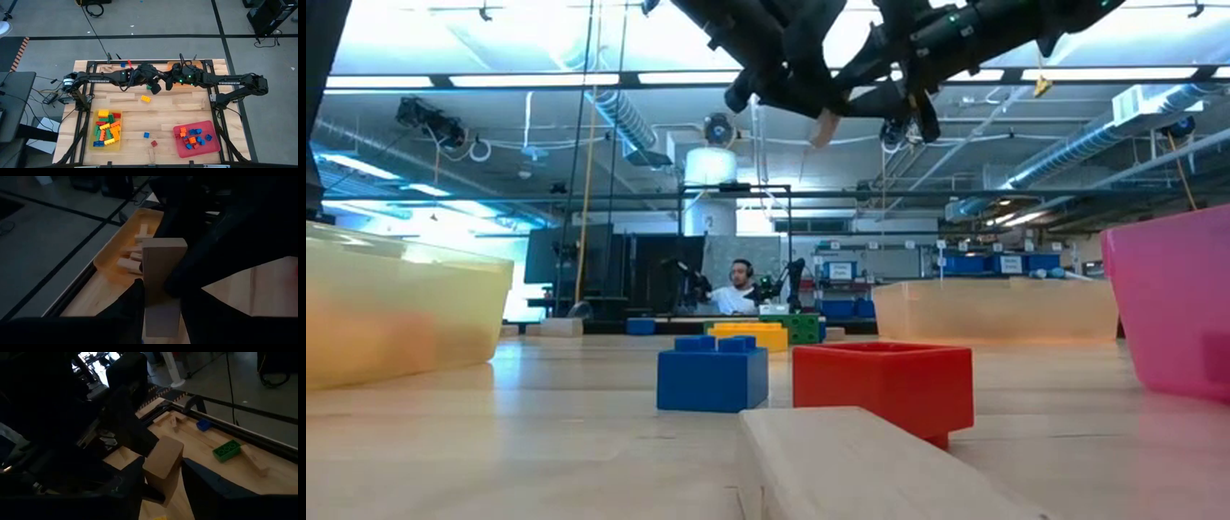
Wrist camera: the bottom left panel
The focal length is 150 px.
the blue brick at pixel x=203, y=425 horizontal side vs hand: Right
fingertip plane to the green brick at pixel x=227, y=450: 9.5 in
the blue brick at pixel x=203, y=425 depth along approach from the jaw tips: 14.6 in
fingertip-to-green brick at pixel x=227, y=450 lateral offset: Right 7.0 in
